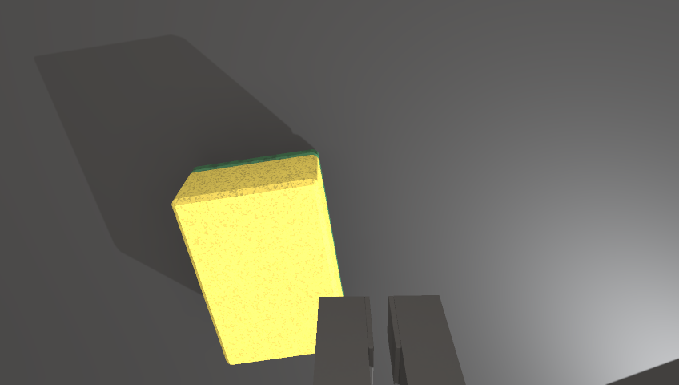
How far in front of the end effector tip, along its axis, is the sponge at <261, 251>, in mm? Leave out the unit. 48
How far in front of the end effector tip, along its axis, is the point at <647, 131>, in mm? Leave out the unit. 92
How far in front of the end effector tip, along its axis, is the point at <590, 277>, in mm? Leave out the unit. 90
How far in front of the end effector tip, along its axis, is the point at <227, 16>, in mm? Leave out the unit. 85
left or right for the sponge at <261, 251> left
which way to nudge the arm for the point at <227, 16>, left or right left
